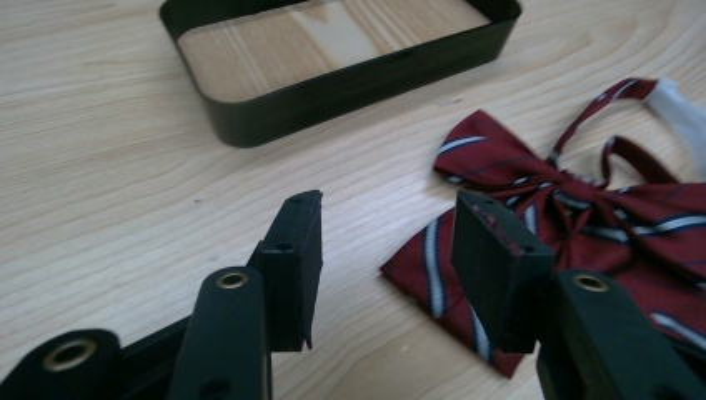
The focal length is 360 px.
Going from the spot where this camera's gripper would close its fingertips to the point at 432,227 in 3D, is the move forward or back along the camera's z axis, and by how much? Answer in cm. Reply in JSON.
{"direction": "forward", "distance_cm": 4.5}

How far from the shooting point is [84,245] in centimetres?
15.1

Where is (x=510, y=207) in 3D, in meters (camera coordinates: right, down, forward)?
(0.074, 0.003, 0.171)

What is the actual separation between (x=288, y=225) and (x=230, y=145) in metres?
0.117

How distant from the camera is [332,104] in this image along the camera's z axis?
0.190m

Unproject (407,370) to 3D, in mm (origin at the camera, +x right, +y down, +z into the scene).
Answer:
(20, 64, 135)

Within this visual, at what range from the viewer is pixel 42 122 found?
18.4 centimetres

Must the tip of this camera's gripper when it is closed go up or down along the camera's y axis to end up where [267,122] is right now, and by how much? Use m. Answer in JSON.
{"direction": "up", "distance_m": 0.045}

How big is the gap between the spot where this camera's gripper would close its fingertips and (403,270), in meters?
0.043

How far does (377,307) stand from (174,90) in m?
0.163

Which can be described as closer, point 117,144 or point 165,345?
point 165,345

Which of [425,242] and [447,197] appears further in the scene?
[447,197]

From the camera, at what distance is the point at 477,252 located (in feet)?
0.284

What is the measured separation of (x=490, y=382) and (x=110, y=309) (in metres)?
0.148

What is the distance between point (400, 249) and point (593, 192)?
9.5 centimetres

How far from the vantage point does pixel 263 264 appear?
0.074 m

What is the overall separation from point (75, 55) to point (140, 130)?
3.08 inches

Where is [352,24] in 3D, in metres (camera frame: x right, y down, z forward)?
(-0.001, -0.114, 0.233)

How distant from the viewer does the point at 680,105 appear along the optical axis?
207 mm

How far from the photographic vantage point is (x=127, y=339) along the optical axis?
0.438ft

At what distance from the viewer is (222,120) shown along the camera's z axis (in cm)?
17.0

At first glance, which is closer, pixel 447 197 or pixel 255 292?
pixel 255 292

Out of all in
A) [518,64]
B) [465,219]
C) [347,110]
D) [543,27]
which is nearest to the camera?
[465,219]

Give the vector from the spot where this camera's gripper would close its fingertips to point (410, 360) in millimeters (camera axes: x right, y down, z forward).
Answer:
(12, 54, 24)

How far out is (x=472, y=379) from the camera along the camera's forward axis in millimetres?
135

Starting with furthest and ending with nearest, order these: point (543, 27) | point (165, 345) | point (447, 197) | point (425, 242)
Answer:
1. point (543, 27)
2. point (447, 197)
3. point (425, 242)
4. point (165, 345)

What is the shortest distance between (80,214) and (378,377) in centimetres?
14.5
